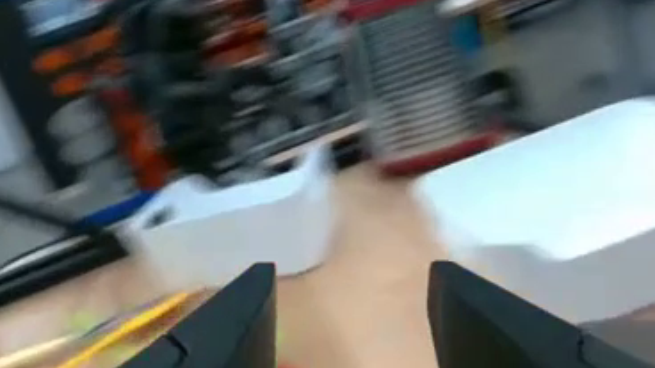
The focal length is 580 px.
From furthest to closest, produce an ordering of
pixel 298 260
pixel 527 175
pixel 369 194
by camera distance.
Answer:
pixel 369 194, pixel 298 260, pixel 527 175

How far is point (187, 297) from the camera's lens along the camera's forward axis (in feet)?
1.850

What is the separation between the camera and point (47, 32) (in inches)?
103.95

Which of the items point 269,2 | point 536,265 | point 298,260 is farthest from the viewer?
point 269,2

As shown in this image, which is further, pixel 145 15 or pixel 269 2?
pixel 269 2

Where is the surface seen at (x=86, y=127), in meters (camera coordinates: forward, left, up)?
(2.698, 1.157, 0.273)

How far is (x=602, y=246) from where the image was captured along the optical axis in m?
0.340

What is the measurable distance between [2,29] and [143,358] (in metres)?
3.862

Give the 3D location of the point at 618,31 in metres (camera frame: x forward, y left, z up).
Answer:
(2.902, -1.423, 0.751)

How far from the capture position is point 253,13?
2.282 metres

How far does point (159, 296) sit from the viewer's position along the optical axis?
590 mm

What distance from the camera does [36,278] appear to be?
0.712 metres

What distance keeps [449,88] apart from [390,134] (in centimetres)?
8.4

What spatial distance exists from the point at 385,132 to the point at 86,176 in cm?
249.0

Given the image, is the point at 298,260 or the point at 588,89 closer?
the point at 298,260

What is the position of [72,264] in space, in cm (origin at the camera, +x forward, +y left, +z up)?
(71.9, 32.8, -10.3)

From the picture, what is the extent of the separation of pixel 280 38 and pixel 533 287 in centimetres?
208.7

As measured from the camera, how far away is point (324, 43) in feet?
7.601

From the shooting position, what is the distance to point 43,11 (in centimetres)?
266.7

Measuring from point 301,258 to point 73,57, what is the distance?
8.247 feet

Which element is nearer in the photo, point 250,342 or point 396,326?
point 250,342

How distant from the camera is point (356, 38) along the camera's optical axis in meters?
0.647

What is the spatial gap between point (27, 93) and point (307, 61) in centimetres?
204.5
